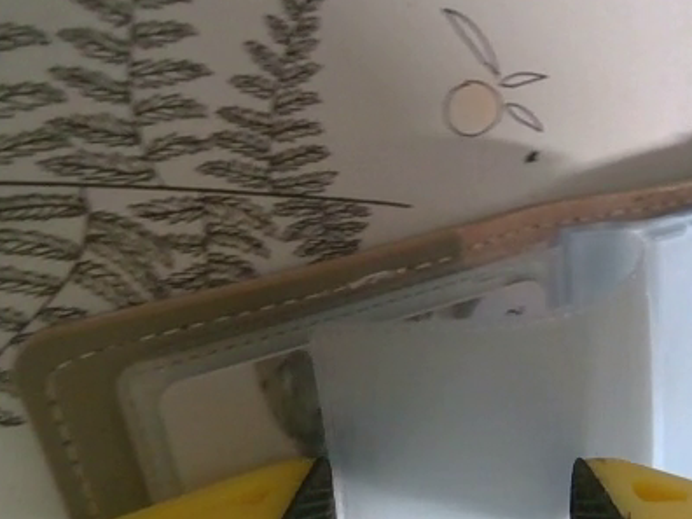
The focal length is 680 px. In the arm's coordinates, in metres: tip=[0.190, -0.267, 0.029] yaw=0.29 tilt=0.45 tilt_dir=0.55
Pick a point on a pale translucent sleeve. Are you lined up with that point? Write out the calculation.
Pale translucent sleeve: pixel (470, 397)
Where the gripper would land: (433, 460)
Error right in the image ≈ 0.006 m
Error up in the image ≈ 0.010 m
Image right, in the arm's axes = (cos(yaw), sin(yaw)) = (cos(0.29), sin(0.29)) = (0.958, 0.286)
Image up, in the arm's axes = (-sin(yaw), cos(yaw)) = (-0.286, 0.958)
Move = error right * image right + error up * image up = 0.006 * (0.958, 0.286) + 0.010 * (-0.286, 0.958) = (0.003, 0.011) m
Target = tip + move = (0.190, -0.267) + (0.003, 0.011) = (0.193, -0.256) m
Distance to move = sqrt(0.003^2 + 0.011^2) = 0.011 m
Lined up (within 0.02 m)? 0.011 < 0.02, so yes
